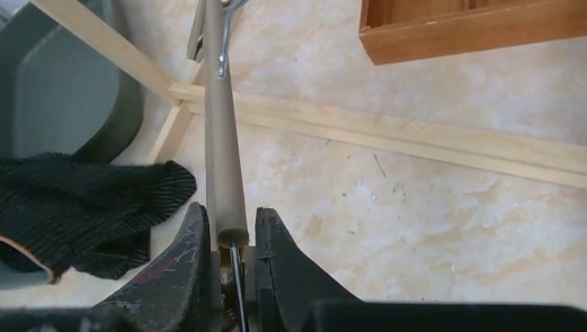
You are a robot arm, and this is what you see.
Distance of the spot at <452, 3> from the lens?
0.448 meters
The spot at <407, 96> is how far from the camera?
0.437 meters
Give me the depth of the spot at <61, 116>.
0.660 meters
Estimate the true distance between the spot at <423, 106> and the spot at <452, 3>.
0.104 meters
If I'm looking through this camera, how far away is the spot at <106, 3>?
0.605 meters
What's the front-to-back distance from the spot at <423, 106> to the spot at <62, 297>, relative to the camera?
0.105 meters
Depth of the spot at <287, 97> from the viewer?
0.497 meters
